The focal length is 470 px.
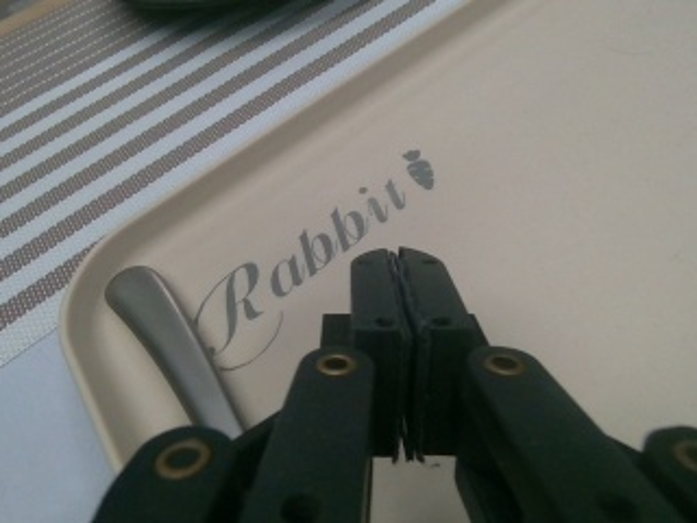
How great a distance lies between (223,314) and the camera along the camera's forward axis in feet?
0.48

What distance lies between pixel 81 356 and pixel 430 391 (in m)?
0.11

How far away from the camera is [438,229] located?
0.496ft

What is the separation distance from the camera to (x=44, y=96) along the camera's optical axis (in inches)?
9.62

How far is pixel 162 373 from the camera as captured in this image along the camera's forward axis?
0.14 meters

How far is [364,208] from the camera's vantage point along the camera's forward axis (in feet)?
0.53

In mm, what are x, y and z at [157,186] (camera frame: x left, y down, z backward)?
(77, -30, -189)

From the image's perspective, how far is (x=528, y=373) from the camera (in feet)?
0.22

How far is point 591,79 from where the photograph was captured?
6.98 inches

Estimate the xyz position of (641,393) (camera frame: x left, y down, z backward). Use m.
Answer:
(-0.071, 0.032, -0.114)

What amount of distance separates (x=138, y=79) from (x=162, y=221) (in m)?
0.11

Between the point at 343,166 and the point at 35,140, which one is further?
the point at 35,140

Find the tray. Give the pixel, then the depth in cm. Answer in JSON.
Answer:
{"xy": [589, 164], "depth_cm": 15.5}

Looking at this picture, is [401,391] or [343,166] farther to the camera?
[343,166]

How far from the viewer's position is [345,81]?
187 mm

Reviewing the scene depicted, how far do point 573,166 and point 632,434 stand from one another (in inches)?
3.41

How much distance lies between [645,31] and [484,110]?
7.6 centimetres
